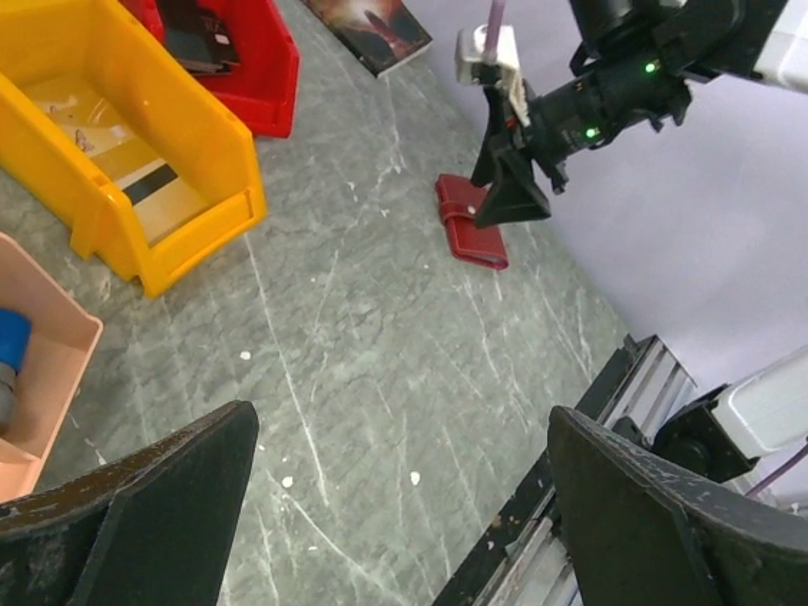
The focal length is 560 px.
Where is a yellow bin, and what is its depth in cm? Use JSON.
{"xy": [68, 93], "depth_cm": 39.2}
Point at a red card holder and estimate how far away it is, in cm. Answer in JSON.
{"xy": [482, 247], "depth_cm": 60.4}
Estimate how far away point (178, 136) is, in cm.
40.5
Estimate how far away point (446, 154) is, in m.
0.670
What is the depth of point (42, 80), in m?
0.381
